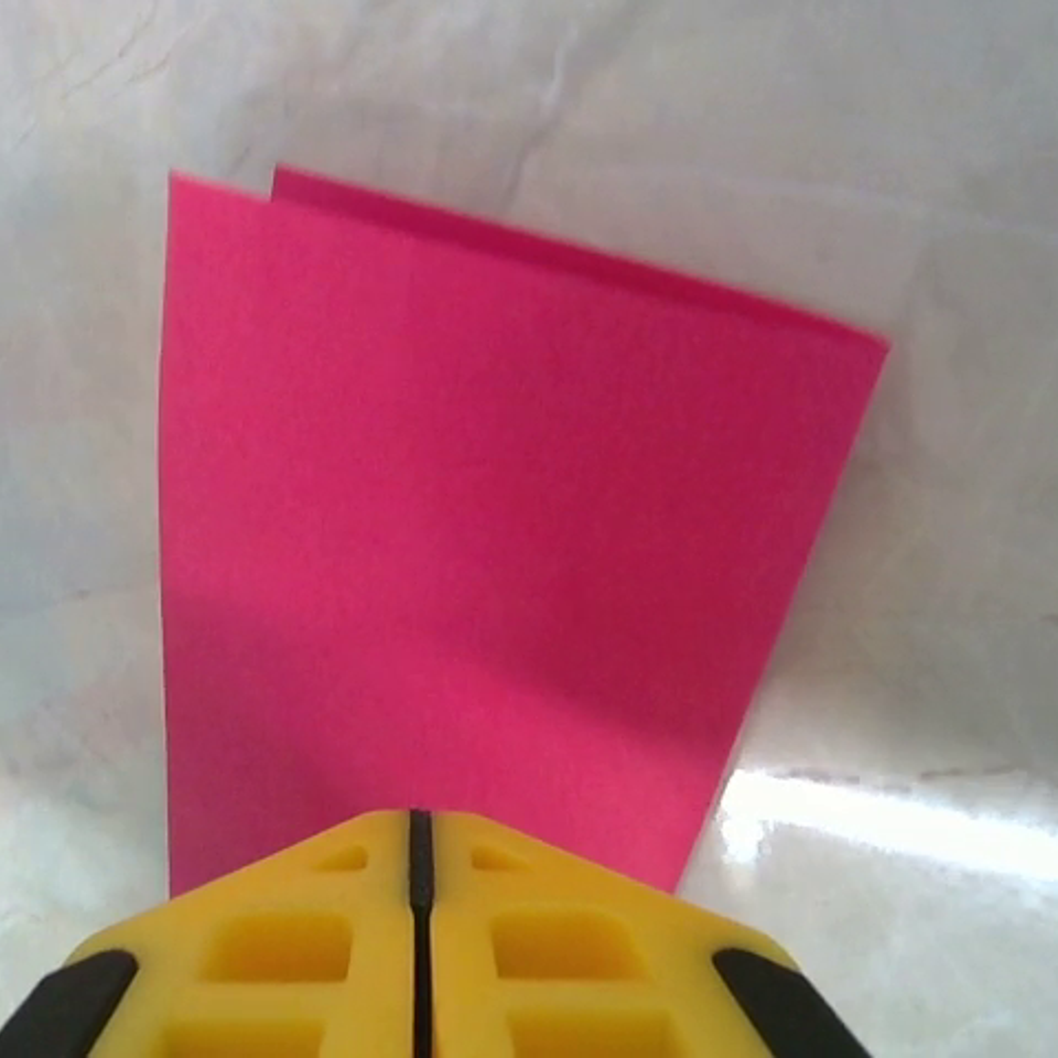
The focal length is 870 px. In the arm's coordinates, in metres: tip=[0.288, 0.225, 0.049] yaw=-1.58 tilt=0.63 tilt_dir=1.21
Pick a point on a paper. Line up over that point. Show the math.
Paper: at (499, 483)
Where the gripper would land: (572, 719)
Gap right in the picture ≈ -0.011 m
Gap up in the picture ≈ 0.034 m
Picture right, in the arm's axes = (cos(yaw), sin(yaw)) = (cos(-1.58), sin(-1.58)) = (-0.009, -1.000)
Picture up, in the arm's axes = (-sin(yaw), cos(yaw)) = (1.000, -0.009)
Move = gap right × picture right + gap up × picture up = -0.011 × (-0.009, -1.000) + 0.034 × (1.000, -0.009) = (0.034, 0.011) m
Target = tip + move = (0.288, 0.225) + (0.034, 0.011) = (0.322, 0.236) m
Length of the move = √(0.034² + 0.011²) = 0.036 m
Already lined up (within 0.02 m)? 0.036 ≥ 0.02, so no
